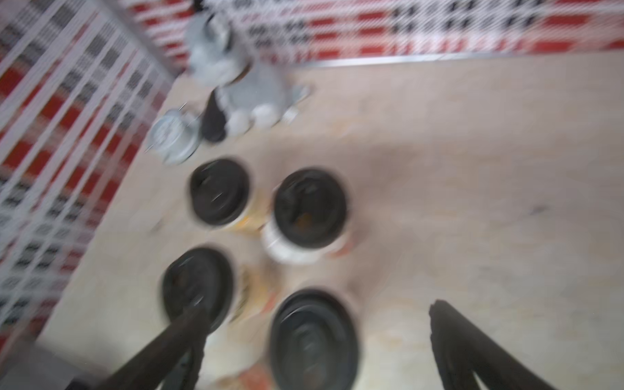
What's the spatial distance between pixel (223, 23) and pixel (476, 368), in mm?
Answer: About 484 millimetres, straight-line.
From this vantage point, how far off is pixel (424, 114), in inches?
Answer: Roughly 18.1 inches.
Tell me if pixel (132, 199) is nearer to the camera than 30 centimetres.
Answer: No
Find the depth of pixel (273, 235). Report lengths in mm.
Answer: It's 264 millimetres away.
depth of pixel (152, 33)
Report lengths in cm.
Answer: It's about 67.3 centimetres away.
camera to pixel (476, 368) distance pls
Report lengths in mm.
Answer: It's 68 millimetres away.
